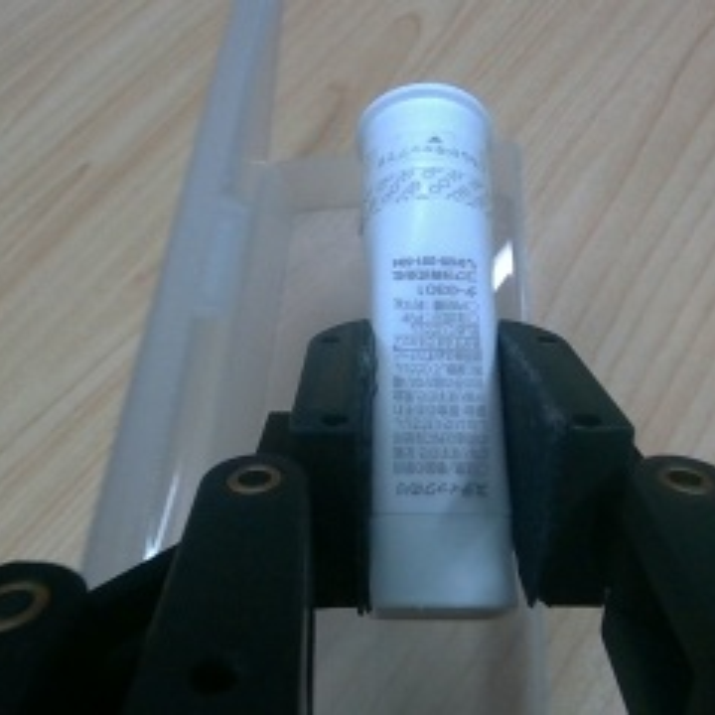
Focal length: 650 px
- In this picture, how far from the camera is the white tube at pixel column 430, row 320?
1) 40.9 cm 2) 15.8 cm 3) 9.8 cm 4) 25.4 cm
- 3) 9.8 cm
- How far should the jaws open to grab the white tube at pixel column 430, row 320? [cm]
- 1.8 cm
